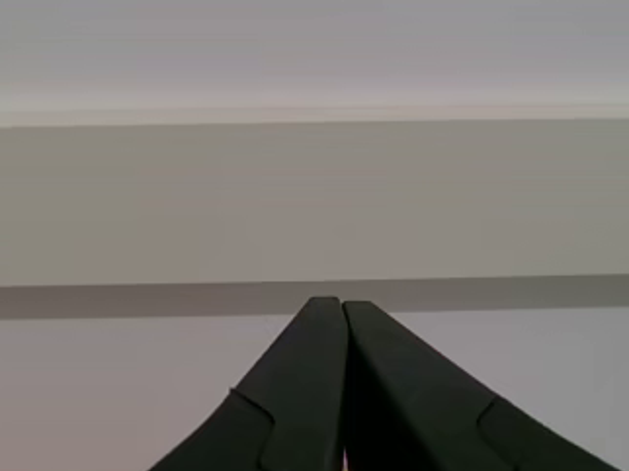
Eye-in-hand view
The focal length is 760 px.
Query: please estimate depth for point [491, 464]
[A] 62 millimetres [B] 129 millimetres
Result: A
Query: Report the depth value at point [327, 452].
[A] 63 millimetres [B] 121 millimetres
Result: A
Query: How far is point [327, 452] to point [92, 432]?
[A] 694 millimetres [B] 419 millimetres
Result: B
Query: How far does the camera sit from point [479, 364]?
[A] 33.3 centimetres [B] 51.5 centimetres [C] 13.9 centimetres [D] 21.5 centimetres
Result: B
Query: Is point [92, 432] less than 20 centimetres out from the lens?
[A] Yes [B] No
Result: B
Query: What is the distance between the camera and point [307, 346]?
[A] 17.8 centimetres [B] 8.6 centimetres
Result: B
